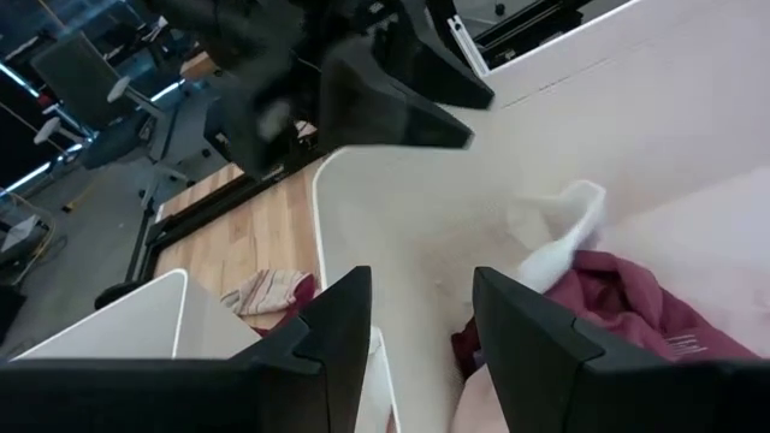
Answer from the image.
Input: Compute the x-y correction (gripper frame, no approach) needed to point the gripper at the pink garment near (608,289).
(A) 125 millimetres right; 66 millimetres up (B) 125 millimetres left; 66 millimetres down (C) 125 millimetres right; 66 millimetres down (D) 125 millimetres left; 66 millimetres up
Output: C
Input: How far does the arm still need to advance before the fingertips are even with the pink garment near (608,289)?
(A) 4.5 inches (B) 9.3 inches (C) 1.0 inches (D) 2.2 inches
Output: A
